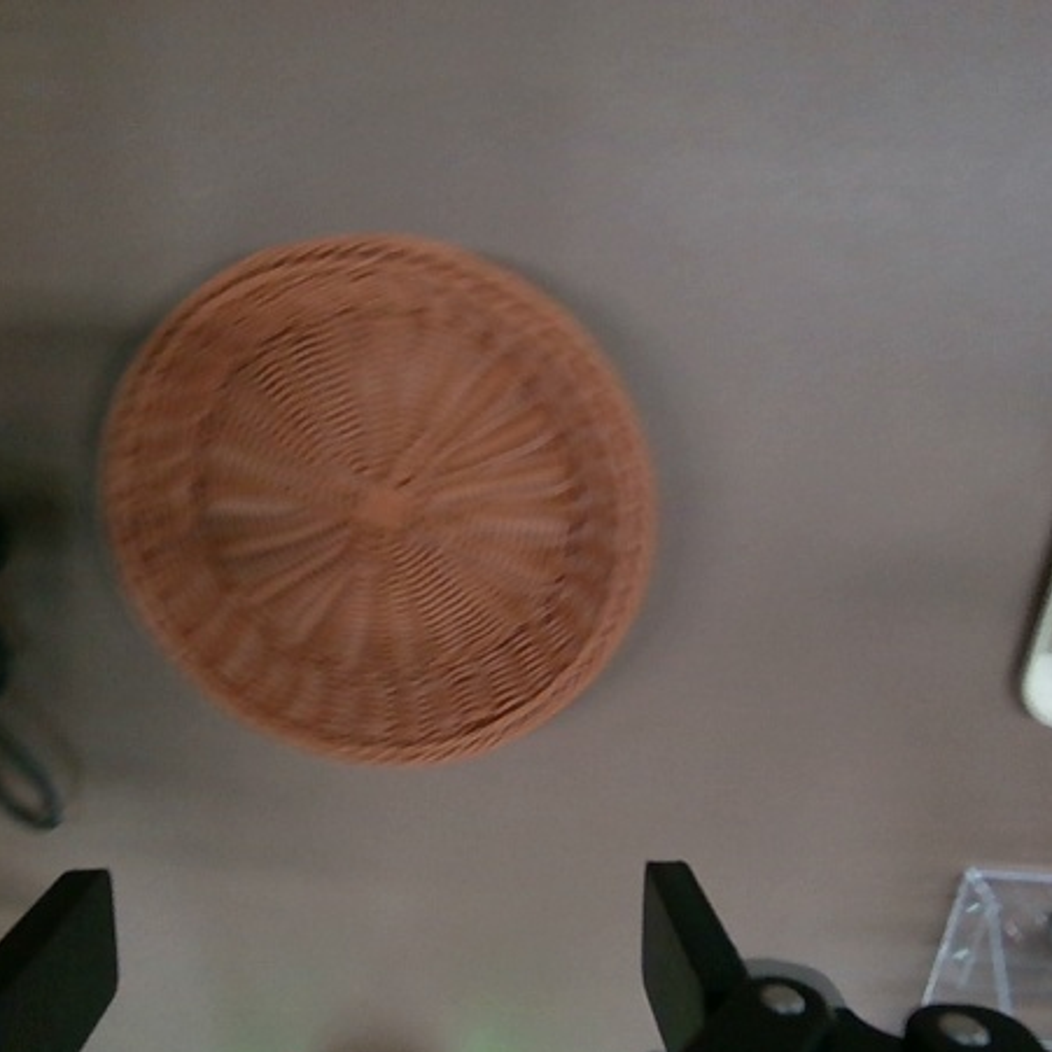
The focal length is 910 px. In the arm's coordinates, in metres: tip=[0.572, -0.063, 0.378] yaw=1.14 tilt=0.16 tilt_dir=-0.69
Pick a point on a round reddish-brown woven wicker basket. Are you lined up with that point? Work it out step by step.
Round reddish-brown woven wicker basket: at (376, 465)
Spot straight below the gripper: (506, 458)
Error right in the picture ≈ -0.073 m
Error up in the picture ≈ -0.005 m
Picture right, in the arm's axes = (cos(yaw), sin(yaw)) = (cos(1.14), sin(1.14)) = (0.418, 0.909)
Picture up, in the arm's axes = (-sin(yaw), cos(yaw)) = (-0.909, 0.418)
Move = error right * picture right + error up * picture up = -0.073 * (0.418, 0.909) + (-0.005) * (-0.909, 0.418) = (-0.026, -0.068) m
Goal = tip + move = (0.572, -0.063) + (-0.026, -0.068) = (0.546, -0.131) m
Distance to move = sqrt((-0.026)^2 + (-0.068)^2) = 0.073 m
Lined up (within 0.02 m)? 0.073 >= 0.02, so no
